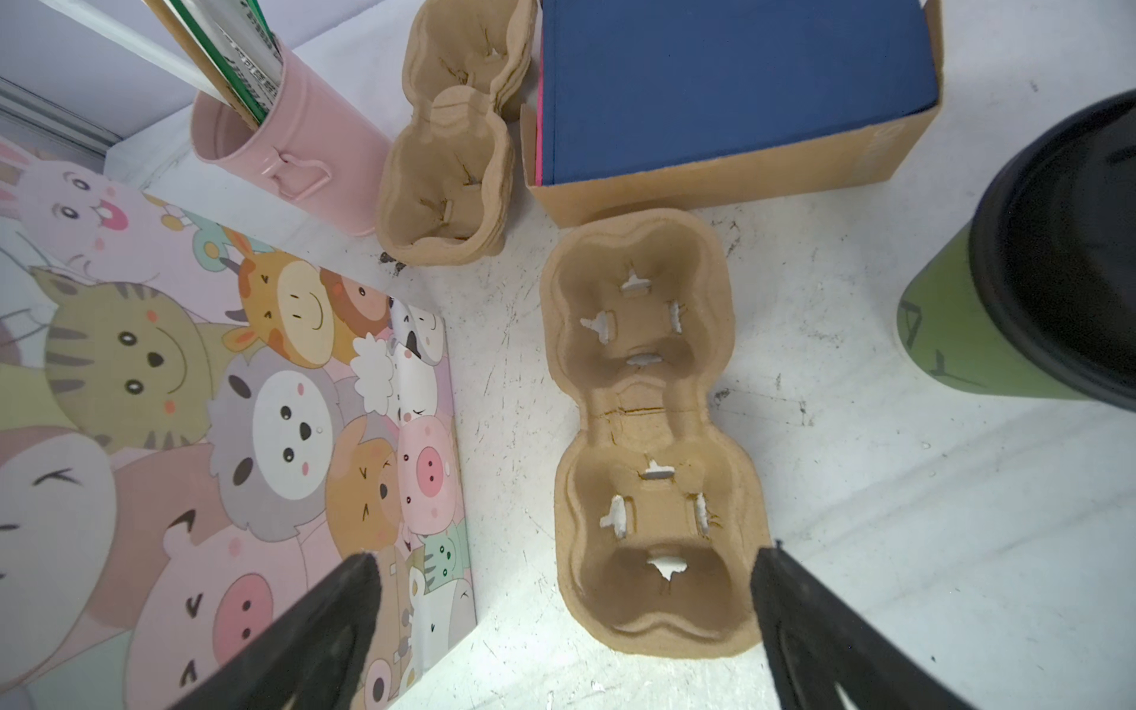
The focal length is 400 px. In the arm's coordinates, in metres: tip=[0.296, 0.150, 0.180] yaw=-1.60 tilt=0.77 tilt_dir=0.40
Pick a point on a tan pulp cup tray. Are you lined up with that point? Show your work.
Tan pulp cup tray: at (660, 506)
Spot straight below the gripper: (659, 489)
Gap right in the picture ≈ 0.000 m
Gap up in the picture ≈ -0.010 m
Picture right, in the arm's axes = (cos(yaw), sin(yaw)) = (cos(-1.60), sin(-1.60)) = (-0.029, -1.000)
Picture up, in the arm's axes = (-sin(yaw), cos(yaw)) = (1.000, -0.029)
Move = gap right * picture right + gap up * picture up = 0.000 * (-0.029, -1.000) + (-0.010) * (1.000, -0.029) = (-0.010, 0.000) m
Goal = tip + move = (0.296, 0.150) + (-0.010, 0.000) = (0.286, 0.150) m
Distance to move = sqrt((-0.010)^2 + 0.000^2) = 0.010 m
Lined up (within 0.02 m)? 0.010 < 0.02, so yes
